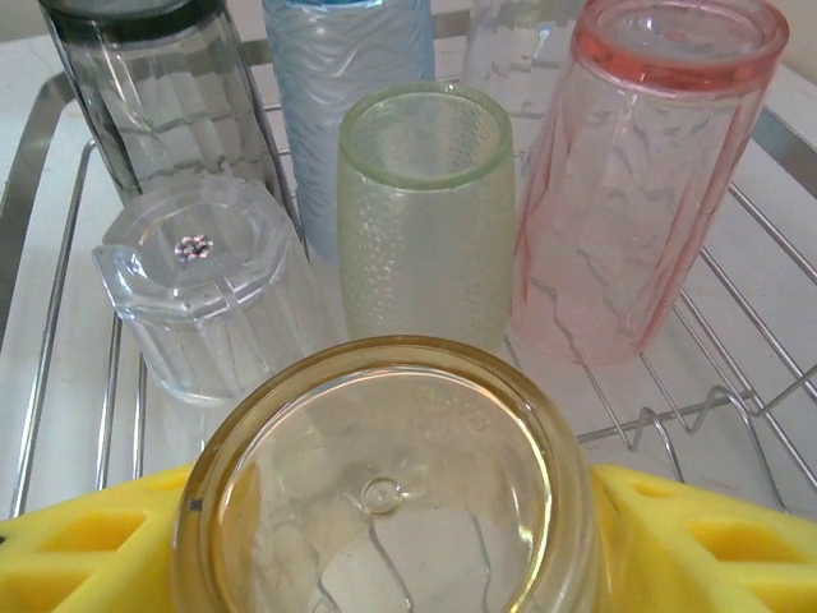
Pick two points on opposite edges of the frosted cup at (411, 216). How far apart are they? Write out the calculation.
True size ≈ 6.3 cm
Endpoints: (338, 216), (515, 216)
Size in the image = 515 - 338 = 177 px
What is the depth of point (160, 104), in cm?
18.3
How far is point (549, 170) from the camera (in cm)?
18.5
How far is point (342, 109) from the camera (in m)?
0.202
